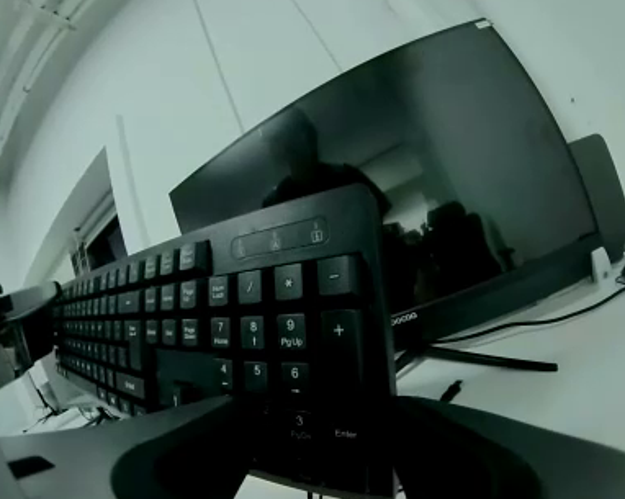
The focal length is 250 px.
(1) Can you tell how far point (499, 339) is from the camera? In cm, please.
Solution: 32.0 cm.
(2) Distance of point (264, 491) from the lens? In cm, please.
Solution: 22.7 cm from the camera.
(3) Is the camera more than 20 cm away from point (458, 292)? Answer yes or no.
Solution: Yes.
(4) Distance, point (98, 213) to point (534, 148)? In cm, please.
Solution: About 169.5 cm apart.
